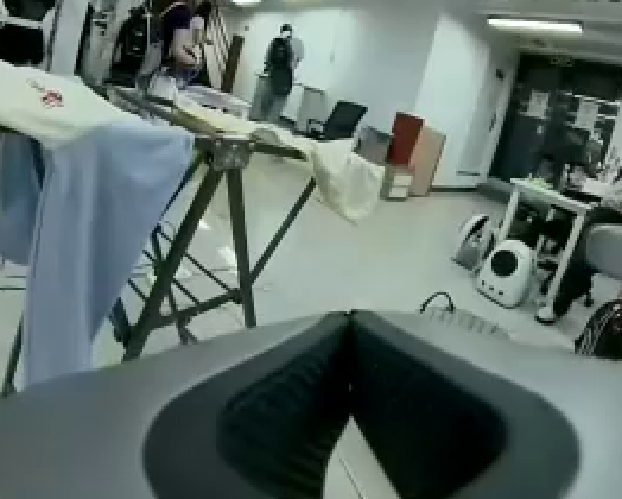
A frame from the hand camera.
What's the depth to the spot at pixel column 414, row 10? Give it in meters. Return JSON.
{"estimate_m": 3.77}
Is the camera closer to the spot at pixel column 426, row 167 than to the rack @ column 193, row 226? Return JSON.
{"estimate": false}
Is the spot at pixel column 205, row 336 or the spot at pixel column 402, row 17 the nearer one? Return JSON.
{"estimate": "spot at pixel column 205, row 336"}
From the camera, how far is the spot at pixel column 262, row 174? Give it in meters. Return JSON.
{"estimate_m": 3.81}
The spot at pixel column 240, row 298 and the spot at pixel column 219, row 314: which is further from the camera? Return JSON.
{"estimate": "spot at pixel column 219, row 314"}
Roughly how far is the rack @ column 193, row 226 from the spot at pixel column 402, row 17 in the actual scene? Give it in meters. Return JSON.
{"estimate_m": 4.69}
